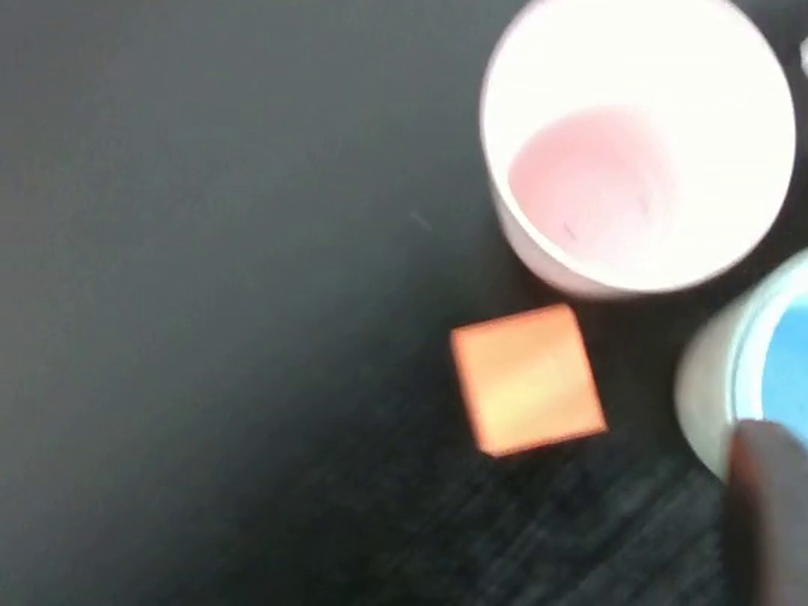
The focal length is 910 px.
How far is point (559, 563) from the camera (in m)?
0.32
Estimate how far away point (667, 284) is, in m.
0.24
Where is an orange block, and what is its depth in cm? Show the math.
Position in the image: (528, 384)
Edges: (511, 316), (543, 444)
Span in pixels = √((543 − 511)² + (444 − 316)²) = 132 px
Physical span ≈ 4.5 cm
Distance = focal length × physical span ÷ span in pixels = 910 × 4.5 ÷ 132 = 31.0 cm
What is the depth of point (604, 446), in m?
0.33
